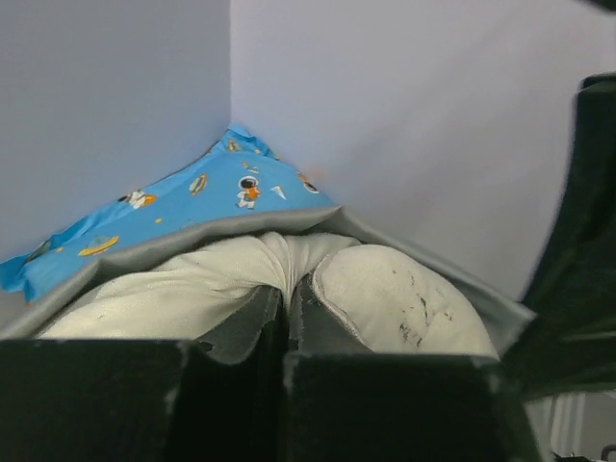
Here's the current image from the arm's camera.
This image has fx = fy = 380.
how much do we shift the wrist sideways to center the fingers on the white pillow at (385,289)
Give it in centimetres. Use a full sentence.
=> The side-to-side move that centers the gripper on the white pillow at (385,289) is 2.9 centimeters to the right.
